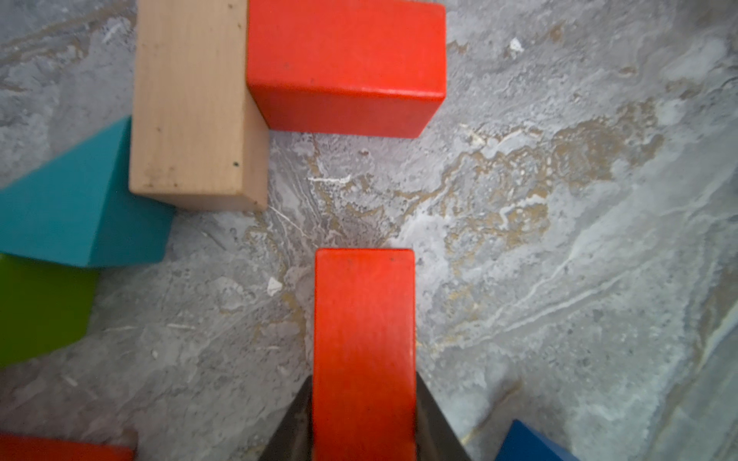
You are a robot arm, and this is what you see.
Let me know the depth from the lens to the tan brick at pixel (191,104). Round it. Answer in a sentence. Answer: Seen from the camera, the tan brick at pixel (191,104) lies at a depth of 7 centimeters.
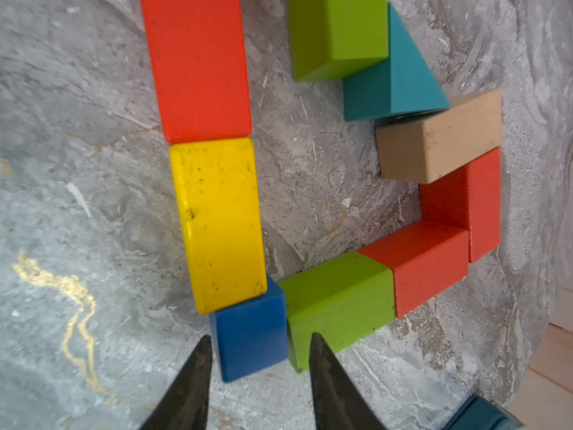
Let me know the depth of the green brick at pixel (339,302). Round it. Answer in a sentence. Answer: Seen from the camera, the green brick at pixel (339,302) lies at a depth of 12 centimeters.
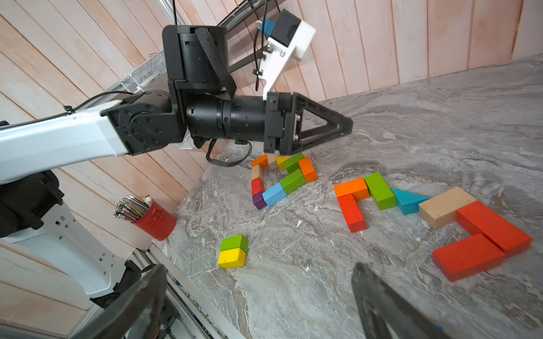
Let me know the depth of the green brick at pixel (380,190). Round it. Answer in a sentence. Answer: Seen from the camera, the green brick at pixel (380,190) lies at a depth of 35 centimeters.
